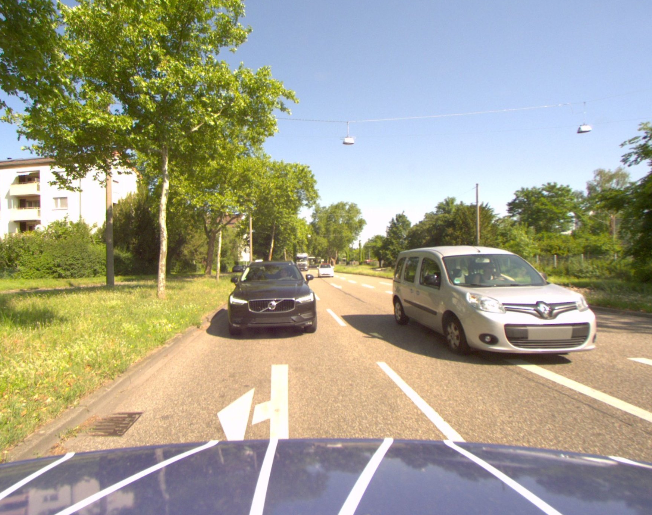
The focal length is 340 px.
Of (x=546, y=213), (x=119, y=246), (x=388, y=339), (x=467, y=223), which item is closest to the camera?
(x=388, y=339)

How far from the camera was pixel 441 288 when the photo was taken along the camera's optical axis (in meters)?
6.15

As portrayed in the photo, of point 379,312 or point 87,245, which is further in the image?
point 87,245

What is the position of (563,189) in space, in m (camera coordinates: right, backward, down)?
(32.20, -53.44, -9.30)

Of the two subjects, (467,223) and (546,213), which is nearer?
(467,223)

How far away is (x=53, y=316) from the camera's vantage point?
27.8 ft

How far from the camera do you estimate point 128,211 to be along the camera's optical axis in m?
33.8

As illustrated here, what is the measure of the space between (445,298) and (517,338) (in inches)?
44.7

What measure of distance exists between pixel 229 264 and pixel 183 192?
157 ft

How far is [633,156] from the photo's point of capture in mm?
20291

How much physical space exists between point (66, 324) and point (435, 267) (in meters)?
8.08

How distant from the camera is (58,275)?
2367 cm

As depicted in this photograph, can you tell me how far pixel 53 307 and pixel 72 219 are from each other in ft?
97.9

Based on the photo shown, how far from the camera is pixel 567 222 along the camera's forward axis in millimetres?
52305

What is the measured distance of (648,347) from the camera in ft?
22.8

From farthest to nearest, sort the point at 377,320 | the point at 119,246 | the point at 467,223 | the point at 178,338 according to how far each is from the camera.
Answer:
the point at 467,223 → the point at 119,246 → the point at 377,320 → the point at 178,338

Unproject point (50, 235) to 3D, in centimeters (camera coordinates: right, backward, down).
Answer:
(-2538, -2770, -212)

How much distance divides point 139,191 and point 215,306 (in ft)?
103

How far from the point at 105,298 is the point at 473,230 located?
144 ft

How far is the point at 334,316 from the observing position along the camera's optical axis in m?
10.5

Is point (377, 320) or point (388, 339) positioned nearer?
point (388, 339)

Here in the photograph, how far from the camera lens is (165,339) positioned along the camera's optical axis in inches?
243

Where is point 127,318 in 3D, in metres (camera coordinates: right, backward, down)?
(-5.42, -8.42, 1.65)
